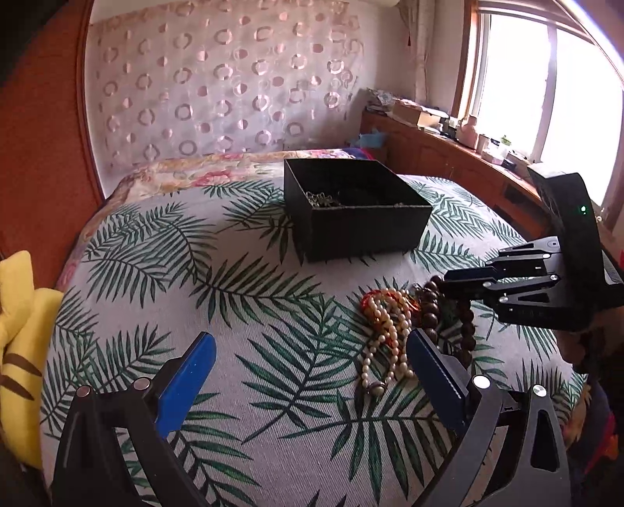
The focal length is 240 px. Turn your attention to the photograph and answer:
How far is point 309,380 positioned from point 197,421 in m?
0.077

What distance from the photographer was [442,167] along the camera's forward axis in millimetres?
1303

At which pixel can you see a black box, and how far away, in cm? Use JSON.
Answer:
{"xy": [363, 229], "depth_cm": 20.5}

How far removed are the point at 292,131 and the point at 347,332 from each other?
207.9 centimetres

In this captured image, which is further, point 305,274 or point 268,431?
point 305,274

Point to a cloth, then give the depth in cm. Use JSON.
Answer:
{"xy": [241, 296], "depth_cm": 18.5}

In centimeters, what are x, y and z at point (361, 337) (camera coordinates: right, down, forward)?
(3.6, 5.3, 16.6)

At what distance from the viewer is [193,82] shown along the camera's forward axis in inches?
49.68

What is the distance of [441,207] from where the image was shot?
339mm

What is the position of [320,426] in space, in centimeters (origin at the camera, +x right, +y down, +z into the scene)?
(0.5, 9.5, 11.8)

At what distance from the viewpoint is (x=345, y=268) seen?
21.8cm

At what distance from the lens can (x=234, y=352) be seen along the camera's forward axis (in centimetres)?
14.9

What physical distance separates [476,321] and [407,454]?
138 millimetres

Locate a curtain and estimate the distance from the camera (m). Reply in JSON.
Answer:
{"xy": [218, 90], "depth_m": 1.391}

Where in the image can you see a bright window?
(546, 78)

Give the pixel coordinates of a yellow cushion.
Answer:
[19, 343]

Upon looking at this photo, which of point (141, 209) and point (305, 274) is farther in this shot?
point (141, 209)

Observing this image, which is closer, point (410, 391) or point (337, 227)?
point (410, 391)

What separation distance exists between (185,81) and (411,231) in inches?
78.70

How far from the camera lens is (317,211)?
0.181 m

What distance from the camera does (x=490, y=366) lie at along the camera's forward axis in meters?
0.146

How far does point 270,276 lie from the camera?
0.667 feet
